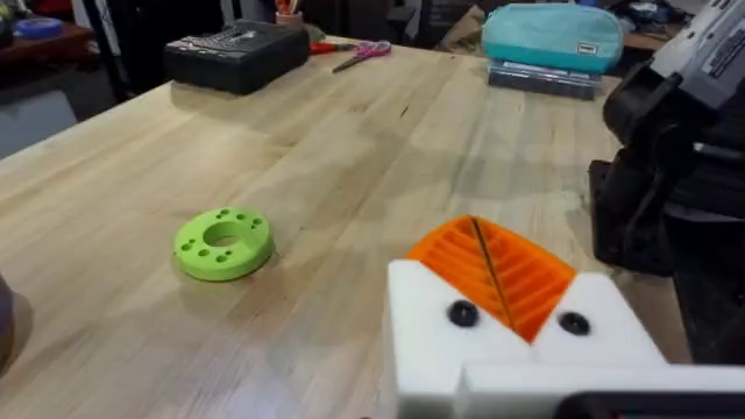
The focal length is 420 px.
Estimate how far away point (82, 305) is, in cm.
35.5
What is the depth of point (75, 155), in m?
0.55
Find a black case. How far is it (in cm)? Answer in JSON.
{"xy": [231, 62], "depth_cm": 68.6}
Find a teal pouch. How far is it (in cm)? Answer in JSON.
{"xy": [560, 35], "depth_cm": 72.8}
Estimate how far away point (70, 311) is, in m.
0.35
